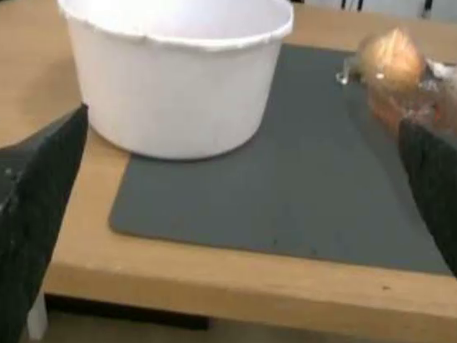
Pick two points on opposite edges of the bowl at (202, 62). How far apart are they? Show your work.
Real size ≈ 18.6 cm
Edge pixels: (75, 62), (276, 62)
Apparent size = 276 − 75 = 201 px
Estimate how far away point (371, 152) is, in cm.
40.6
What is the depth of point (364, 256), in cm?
30.0
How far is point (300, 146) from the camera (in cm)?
40.8
